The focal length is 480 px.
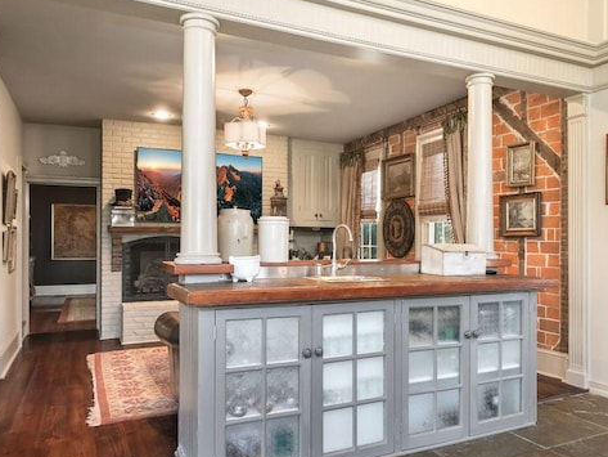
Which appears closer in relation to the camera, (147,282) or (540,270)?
(540,270)

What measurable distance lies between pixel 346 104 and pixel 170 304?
11.2 feet

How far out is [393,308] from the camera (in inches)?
104

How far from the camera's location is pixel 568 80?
12.5 ft

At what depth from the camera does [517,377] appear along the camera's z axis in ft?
9.91

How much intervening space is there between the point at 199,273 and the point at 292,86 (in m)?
2.94

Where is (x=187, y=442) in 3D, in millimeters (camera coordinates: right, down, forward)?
(-602, 1104, 2508)

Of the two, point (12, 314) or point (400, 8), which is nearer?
point (400, 8)

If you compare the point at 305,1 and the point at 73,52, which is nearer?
the point at 305,1

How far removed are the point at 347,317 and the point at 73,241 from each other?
974cm

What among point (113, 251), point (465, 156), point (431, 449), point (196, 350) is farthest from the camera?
point (113, 251)

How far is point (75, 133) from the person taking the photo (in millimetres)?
6878

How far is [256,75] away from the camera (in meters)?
4.68

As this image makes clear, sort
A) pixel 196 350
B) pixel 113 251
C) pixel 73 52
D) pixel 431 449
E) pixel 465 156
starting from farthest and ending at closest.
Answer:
pixel 113 251, pixel 465 156, pixel 73 52, pixel 431 449, pixel 196 350

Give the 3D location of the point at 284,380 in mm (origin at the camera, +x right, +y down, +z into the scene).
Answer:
(-95, 763, 2422)

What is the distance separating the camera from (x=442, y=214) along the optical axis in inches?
222

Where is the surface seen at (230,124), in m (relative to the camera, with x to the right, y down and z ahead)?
(-0.70, -1.00, 4.74)

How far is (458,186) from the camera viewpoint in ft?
17.0

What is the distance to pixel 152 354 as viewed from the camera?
546 cm

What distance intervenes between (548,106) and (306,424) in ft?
11.9

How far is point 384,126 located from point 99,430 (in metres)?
5.03

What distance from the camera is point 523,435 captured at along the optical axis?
2908 mm

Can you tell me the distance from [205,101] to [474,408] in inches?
94.8
